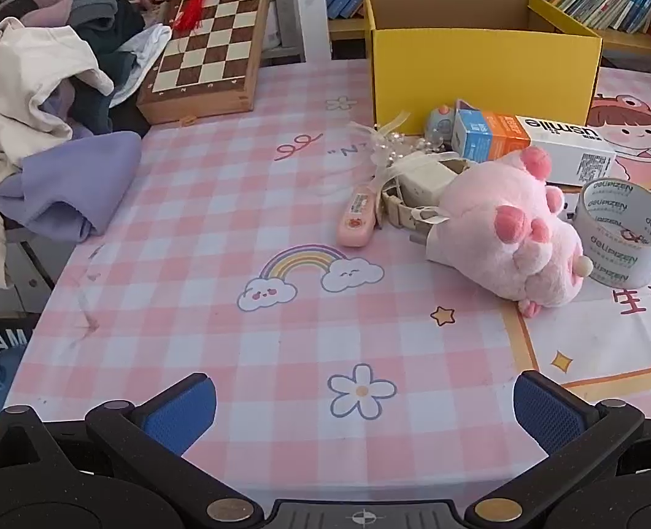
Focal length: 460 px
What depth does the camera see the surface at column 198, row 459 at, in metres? 0.243
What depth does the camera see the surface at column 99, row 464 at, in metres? 0.087
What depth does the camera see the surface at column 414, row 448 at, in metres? 0.235
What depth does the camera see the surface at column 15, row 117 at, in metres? 0.405
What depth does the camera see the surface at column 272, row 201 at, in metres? 0.404
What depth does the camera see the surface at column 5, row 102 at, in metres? 0.400
